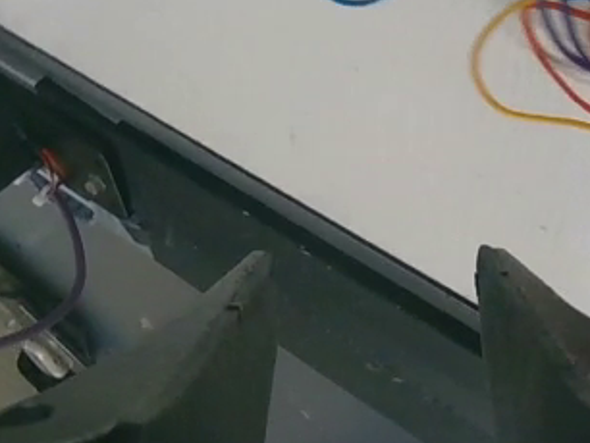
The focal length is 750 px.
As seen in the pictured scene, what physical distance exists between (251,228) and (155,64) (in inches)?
3.89

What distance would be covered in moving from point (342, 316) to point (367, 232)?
83 millimetres

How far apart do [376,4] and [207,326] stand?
152 millimetres

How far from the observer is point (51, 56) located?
1.383 ft

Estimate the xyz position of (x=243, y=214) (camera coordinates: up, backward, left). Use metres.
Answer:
(0.004, -0.392, 0.026)

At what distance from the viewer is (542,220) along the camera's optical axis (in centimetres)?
24.8

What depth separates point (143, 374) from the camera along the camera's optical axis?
9.0 centimetres

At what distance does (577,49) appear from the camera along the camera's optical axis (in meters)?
0.190

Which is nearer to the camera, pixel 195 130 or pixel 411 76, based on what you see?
pixel 411 76

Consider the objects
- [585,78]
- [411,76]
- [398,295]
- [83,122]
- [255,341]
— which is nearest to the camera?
[255,341]

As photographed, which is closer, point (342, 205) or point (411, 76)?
point (411, 76)

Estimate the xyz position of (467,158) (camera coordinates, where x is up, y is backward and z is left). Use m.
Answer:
(0.022, -0.252, -0.059)

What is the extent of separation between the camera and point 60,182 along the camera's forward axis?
0.527 metres

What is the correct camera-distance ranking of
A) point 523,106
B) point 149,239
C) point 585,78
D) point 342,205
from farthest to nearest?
1. point 149,239
2. point 342,205
3. point 523,106
4. point 585,78

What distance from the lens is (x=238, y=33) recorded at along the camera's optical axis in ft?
0.943

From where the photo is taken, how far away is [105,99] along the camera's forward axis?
0.415 metres

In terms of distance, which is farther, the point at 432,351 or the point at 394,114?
the point at 432,351

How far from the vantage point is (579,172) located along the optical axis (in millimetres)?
222

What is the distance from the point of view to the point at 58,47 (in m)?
0.401

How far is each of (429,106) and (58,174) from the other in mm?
334

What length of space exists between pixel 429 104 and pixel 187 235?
0.805 ft

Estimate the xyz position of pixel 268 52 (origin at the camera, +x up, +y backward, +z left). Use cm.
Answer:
(6.4, -28.2, 1.0)

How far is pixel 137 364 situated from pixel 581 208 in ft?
0.582
